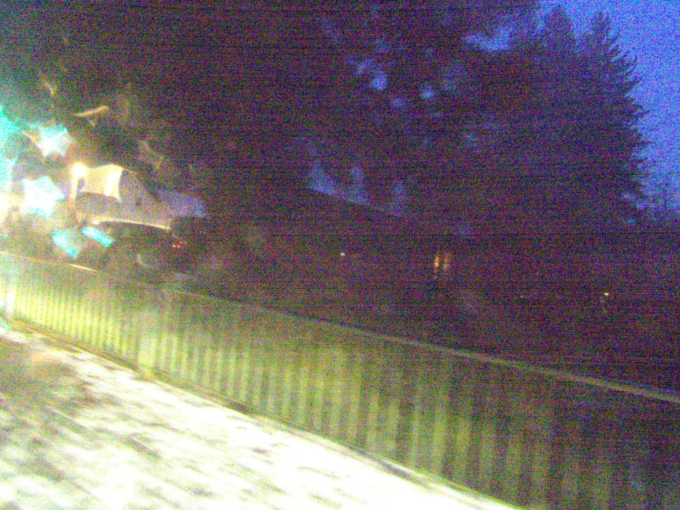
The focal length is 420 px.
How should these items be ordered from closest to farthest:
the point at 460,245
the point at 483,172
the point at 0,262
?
1. the point at 483,172
2. the point at 0,262
3. the point at 460,245

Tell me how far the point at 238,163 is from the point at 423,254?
4.75 meters

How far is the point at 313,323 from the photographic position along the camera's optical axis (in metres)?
6.18

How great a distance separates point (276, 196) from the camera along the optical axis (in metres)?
8.91

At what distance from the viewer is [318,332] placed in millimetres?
6312

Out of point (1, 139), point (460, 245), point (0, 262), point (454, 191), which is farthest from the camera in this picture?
point (460, 245)

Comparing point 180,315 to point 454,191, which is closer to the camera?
point 454,191

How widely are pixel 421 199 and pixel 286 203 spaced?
3.63 meters

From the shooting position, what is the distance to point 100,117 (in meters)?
5.82

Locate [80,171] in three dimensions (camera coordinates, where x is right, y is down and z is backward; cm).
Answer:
(-373, -115, -594)

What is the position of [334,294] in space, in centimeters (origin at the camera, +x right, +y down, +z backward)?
(-9, 63, -691)

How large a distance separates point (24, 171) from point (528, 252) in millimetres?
8741

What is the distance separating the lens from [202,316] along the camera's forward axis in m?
9.10

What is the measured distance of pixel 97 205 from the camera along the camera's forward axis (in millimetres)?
41544

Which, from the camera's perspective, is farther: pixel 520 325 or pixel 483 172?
pixel 520 325

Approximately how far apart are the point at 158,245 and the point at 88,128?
506cm

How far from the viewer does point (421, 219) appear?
20.3ft

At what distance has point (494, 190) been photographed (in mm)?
6491

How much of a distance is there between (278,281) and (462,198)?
3037 mm

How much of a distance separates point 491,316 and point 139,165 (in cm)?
1014

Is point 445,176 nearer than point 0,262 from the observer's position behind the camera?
Yes

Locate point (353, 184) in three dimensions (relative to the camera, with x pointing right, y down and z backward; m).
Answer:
(0.22, -1.11, -6.95)

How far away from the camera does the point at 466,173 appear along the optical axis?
5013 millimetres
